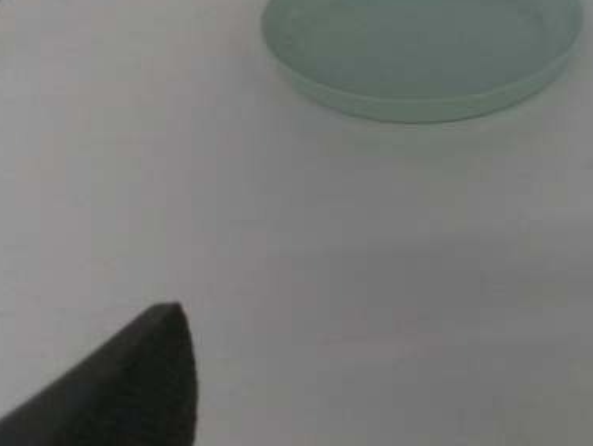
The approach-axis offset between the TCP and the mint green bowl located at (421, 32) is 33.1 centimetres.
